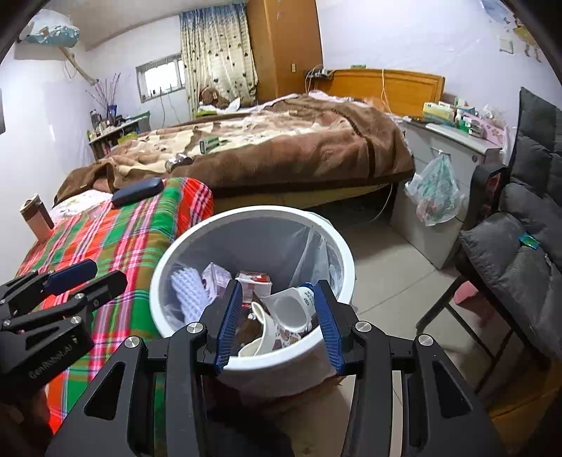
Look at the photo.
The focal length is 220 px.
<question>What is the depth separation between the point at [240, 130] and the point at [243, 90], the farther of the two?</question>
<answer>~112.6 cm</answer>
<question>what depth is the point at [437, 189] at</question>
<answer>~61.8 cm</answer>
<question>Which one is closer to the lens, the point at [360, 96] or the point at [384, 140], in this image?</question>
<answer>the point at [384, 140]</answer>
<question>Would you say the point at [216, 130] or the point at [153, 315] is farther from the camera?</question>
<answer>the point at [216, 130]</answer>
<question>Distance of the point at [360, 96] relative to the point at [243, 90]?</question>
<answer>~160.8 cm</answer>
